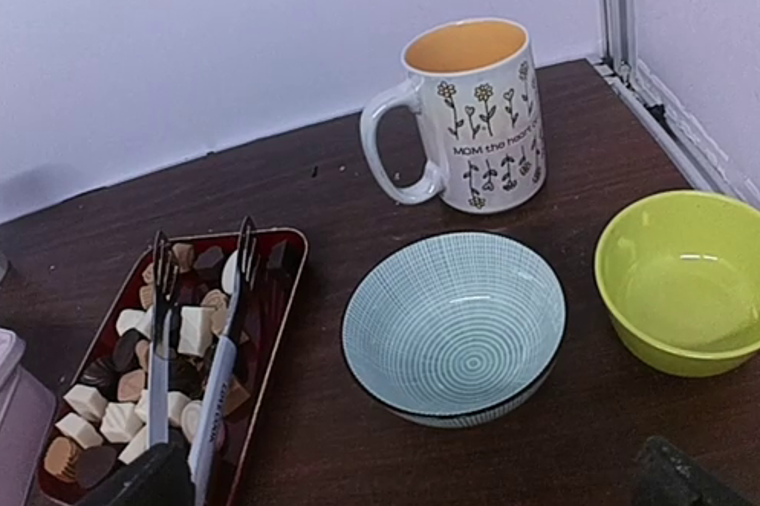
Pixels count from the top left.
With respect to the red tray near 259,350, is the chocolate near 95,463 on the right or the left as seen in the photo? Format: JSON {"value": "left"}
Is the green bowl near 696,269 farther than 600 millimeters from the gripper's fingertips by straight-line distance? Format: JSON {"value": false}
If the goal is to close the gap to the chocolate near 95,463, should the gripper travel up or down in the image? Format: JSON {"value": "down"}
